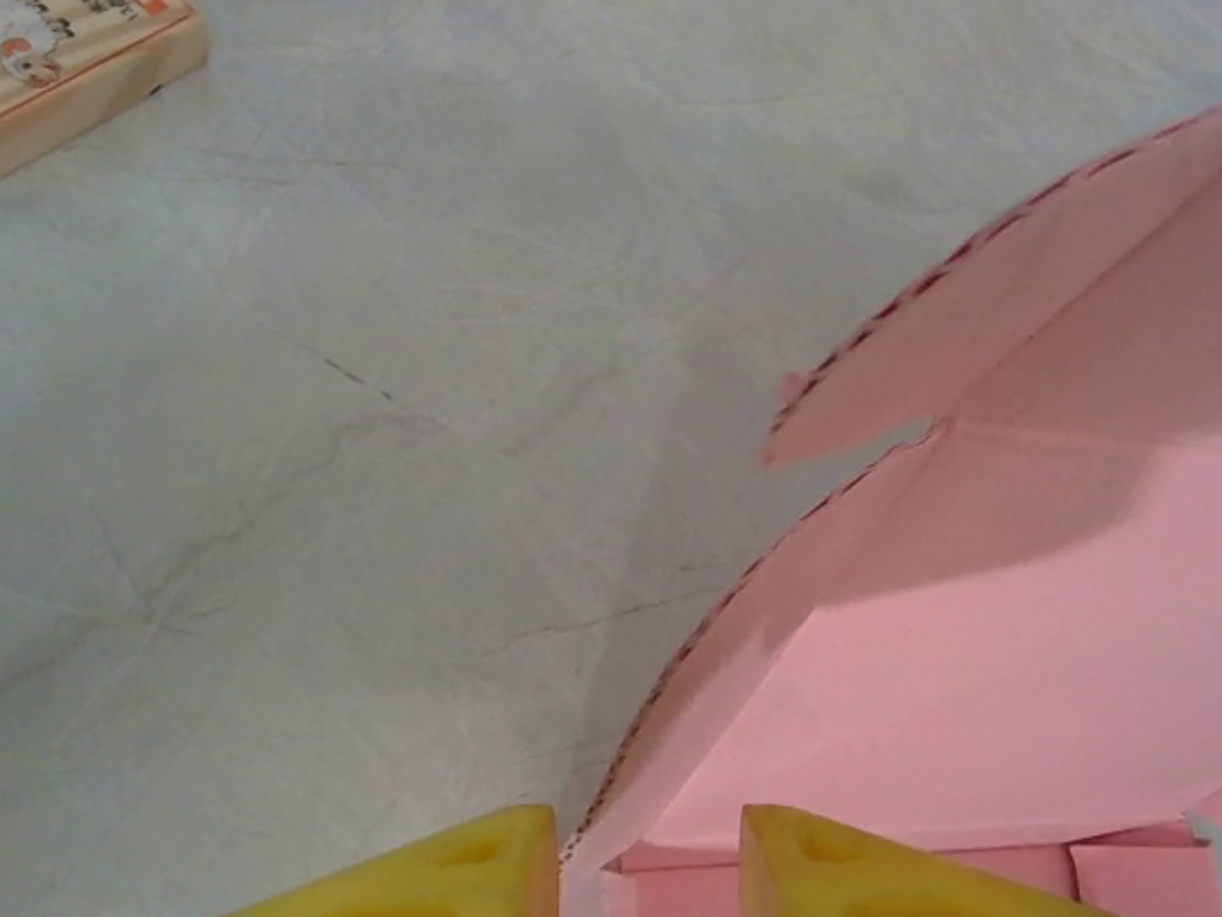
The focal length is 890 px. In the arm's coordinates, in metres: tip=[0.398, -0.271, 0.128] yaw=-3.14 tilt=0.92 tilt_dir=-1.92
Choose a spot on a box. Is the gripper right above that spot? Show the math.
Box: at (37, 53)
Where the gripper would land: (436, 872)
Offset right in the image: about -0.103 m
Offset up in the image: about 0.161 m
Image right, in the arm's axes = (cos(yaw), sin(yaw)) = (cos(-3.14), sin(-3.14)) = (-1.000, -0.002)
Image up, in the arm's axes = (-sin(yaw), cos(yaw)) = (0.002, -1.000)
Move = offset right * image right + offset up * image up = -0.103 * (-1.000, -0.002) + 0.161 * (0.002, -1.000) = (0.103, -0.161) m
Target = tip + move = (0.398, -0.271) + (0.103, -0.161) = (0.501, -0.432) m
Distance to move = sqrt(0.103^2 + (-0.161)^2) = 0.191 m
Lined up (within 0.02 m)? 0.191 >= 0.02, so no
